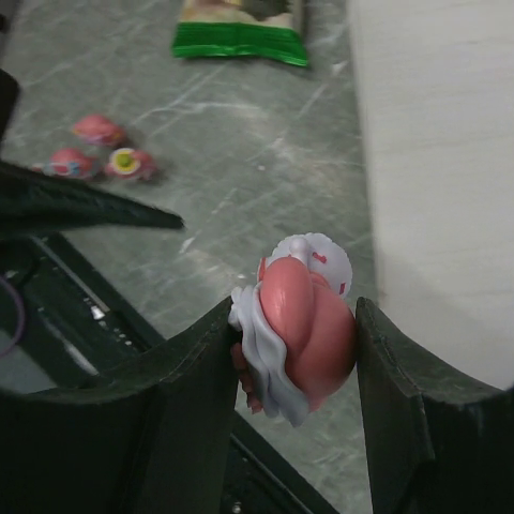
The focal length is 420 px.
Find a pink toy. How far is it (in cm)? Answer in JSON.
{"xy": [95, 129], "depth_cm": 52.8}
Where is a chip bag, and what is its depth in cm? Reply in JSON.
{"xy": [214, 27], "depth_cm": 51.4}
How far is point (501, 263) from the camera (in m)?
0.173
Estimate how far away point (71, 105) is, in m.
0.595
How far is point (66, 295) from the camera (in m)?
0.582
